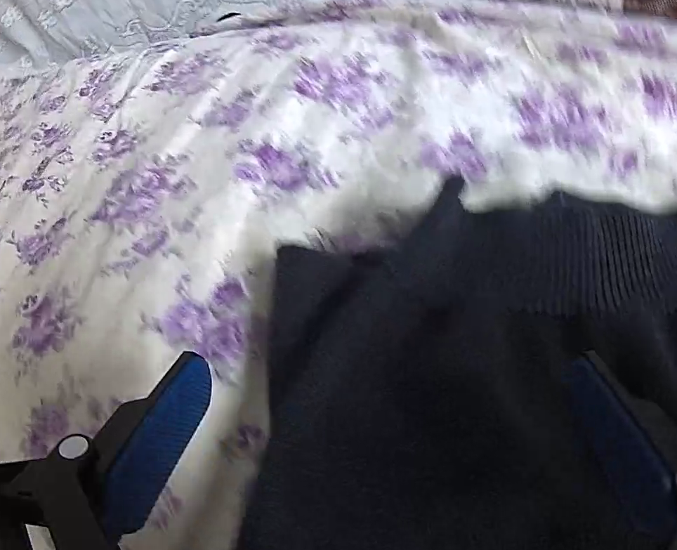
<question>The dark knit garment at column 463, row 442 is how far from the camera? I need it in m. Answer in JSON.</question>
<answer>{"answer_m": 0.127}</answer>
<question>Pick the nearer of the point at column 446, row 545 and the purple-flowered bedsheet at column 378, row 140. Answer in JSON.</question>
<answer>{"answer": "point at column 446, row 545"}</answer>
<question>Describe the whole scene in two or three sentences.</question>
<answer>A dark knit garment with a ribbed section lies on a white sheet printed with purple flowers. Two blue-padded gripper fingers reach in from the lower left and lower right. A pale patterned fabric is visible at the top left.</answer>
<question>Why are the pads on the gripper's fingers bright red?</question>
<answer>The pads on the gripper's fingers are blue, not red.</answer>
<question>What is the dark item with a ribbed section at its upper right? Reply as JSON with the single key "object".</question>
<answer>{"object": "knit garment"}</answer>
